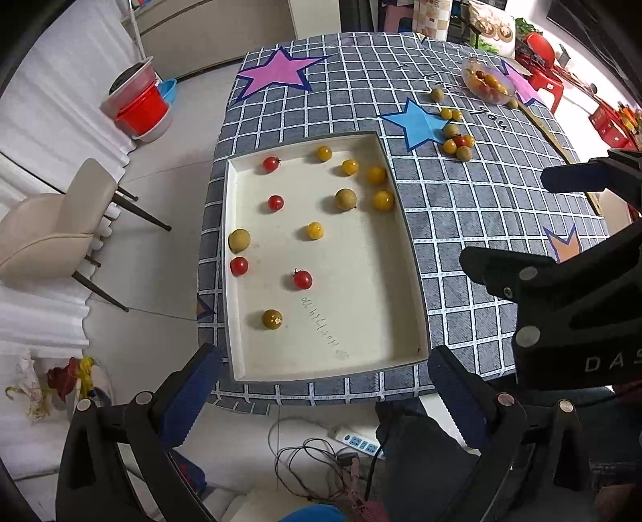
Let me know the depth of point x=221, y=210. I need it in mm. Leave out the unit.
325
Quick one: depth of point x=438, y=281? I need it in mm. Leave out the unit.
275
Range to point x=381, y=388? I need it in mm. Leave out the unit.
253
